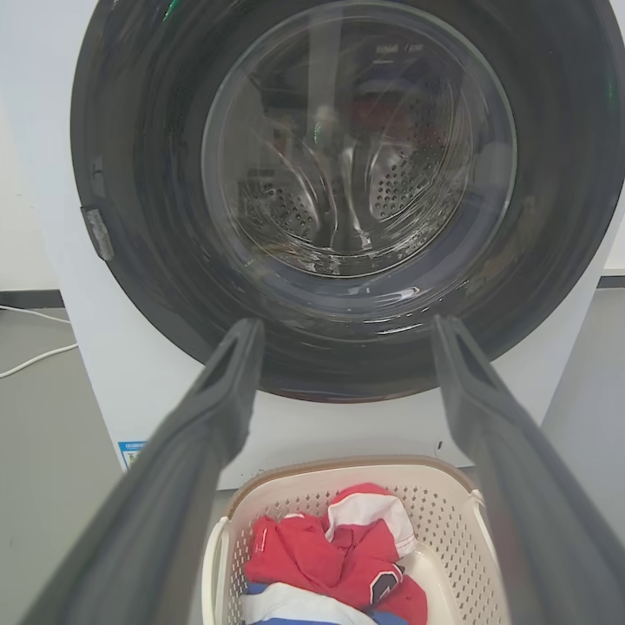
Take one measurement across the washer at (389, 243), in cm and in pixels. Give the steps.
True size ≈ 54.0 cm
Endpoints: (47, 243), (602, 243)
Apparent size = 602 - 47 = 555 px
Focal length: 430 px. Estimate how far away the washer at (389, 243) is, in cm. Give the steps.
Distance from the camera = focal length × true size / apparent size = 430 × 54.0 / 555 = 41.8 cm
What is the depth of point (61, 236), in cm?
39.1
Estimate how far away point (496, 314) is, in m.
0.462
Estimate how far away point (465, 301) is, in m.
0.464
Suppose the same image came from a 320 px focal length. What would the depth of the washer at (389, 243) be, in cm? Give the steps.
Distance from the camera = focal length × true size / apparent size = 320 × 54.0 / 555 = 31.1 cm
